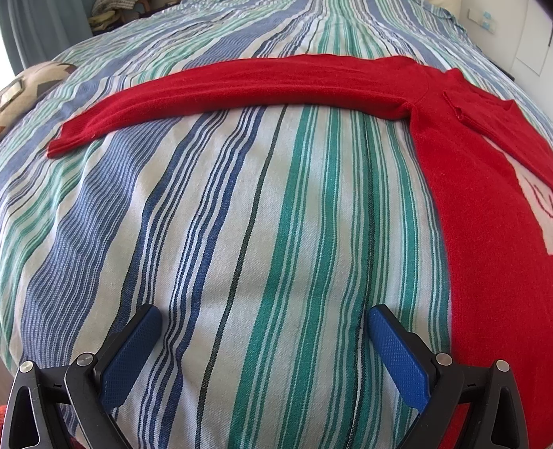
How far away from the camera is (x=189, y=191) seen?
122mm

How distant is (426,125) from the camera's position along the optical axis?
162 mm

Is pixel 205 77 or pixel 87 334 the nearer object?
pixel 87 334

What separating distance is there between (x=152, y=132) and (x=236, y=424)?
0.587ft

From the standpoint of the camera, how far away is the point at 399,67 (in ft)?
0.726

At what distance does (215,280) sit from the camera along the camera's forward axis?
9.8 cm

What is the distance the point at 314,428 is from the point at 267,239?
3.26 inches

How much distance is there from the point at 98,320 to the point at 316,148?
0.493ft

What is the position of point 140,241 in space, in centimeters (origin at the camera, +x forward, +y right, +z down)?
(10.6, -6.6, 0.8)

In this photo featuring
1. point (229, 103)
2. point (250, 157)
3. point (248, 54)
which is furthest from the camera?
point (248, 54)

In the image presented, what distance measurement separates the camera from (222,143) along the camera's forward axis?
142 millimetres

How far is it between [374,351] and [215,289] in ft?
0.234

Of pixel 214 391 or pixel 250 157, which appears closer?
pixel 214 391

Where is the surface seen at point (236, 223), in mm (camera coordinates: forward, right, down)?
(112, -19, 0)

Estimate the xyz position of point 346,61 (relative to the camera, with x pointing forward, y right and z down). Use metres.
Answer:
(0.216, 0.078, -0.178)

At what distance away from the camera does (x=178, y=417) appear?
6.7 cm

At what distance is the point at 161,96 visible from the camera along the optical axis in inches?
6.42

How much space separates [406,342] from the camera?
70mm

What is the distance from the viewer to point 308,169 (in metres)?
0.132

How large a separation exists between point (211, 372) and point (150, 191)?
98mm

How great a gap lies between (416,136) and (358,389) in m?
0.172

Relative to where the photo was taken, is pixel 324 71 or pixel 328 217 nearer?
pixel 328 217

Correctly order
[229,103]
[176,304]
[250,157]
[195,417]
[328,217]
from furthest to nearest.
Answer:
[229,103]
[250,157]
[328,217]
[176,304]
[195,417]
